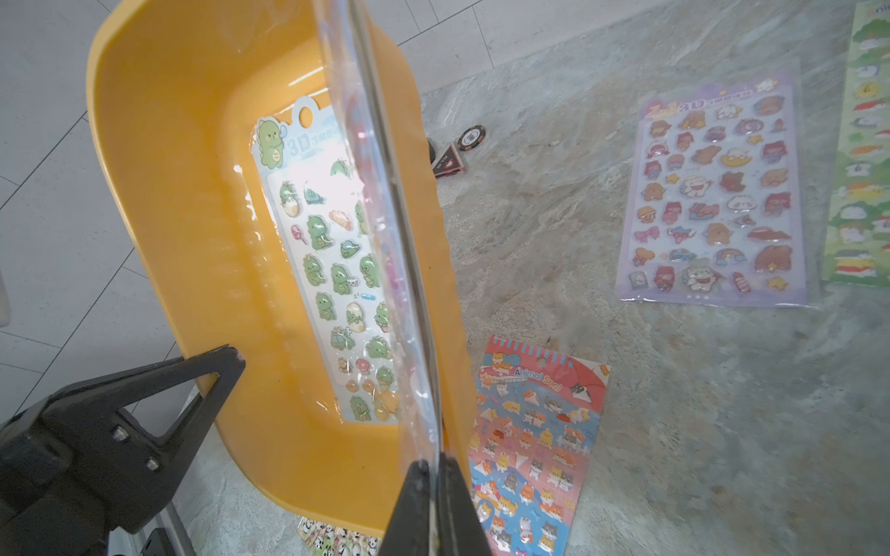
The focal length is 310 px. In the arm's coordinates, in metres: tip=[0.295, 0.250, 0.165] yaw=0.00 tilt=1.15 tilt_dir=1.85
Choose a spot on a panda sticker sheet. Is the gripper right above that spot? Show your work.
Panda sticker sheet: pixel (712, 246)
Where the gripper would land: (558, 502)
Offset right in the picture ≈ 0.137 m
Offset up in the picture ≈ 0.139 m
Picture right, in the arm's axes = (cos(yaw), sin(yaw)) = (cos(0.00), sin(0.00)) = (1.000, 0.000)
Picture up, in the arm's axes = (-sin(yaw), cos(yaw)) = (0.000, 1.000)
Move = offset right × picture right + offset up × picture up = 0.137 × (1.000, 0.000) + 0.139 × (0.000, 1.000) = (0.137, 0.139) m
Goal = tip + move = (0.295, 0.250) + (0.137, 0.139) = (0.432, 0.389) m
Length of the move = √(0.137² + 0.139²) = 0.195 m
Lined up (within 0.02 m)? 0.195 ≥ 0.02, so no
